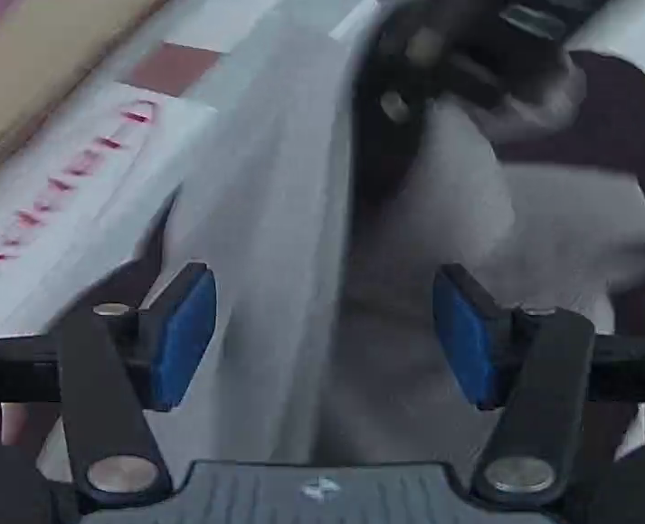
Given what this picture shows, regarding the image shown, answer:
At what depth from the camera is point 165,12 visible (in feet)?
1.630

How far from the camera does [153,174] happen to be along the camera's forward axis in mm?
386

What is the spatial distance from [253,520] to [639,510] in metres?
0.037

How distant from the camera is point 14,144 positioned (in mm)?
451

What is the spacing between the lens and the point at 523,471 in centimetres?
6.7

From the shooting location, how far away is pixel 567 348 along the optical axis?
3.67 inches

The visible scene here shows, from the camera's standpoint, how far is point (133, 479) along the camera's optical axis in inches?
2.58

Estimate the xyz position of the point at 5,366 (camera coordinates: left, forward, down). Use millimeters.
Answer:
(48, 95, 17)

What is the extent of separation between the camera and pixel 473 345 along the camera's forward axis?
4.52 inches

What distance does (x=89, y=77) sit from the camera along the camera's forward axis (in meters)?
0.472

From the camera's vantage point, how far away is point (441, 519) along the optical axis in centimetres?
6.1

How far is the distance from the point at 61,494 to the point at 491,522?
0.043 m

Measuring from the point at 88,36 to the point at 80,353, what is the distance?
451mm

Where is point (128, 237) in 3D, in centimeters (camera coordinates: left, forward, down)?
(10.7, 36.0, -1.2)

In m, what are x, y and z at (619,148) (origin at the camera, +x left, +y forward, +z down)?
(-0.138, 0.287, -0.048)
